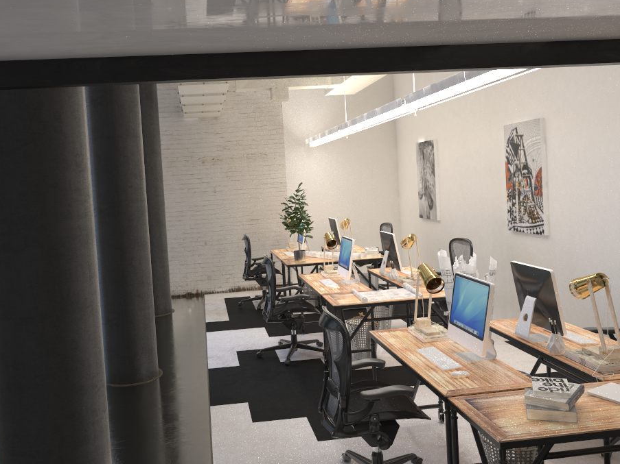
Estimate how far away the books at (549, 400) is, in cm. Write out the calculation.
Edges: (525, 389), (581, 395)
True size ≈ 26.1 cm
Apparent size = √((581 − 525)² + (395 − 389)²) = 56 px
Focal length ≈ 610 px
Depth = focal length × true size / apparent size = 610 × 26.1 / 56 = 284.3 cm
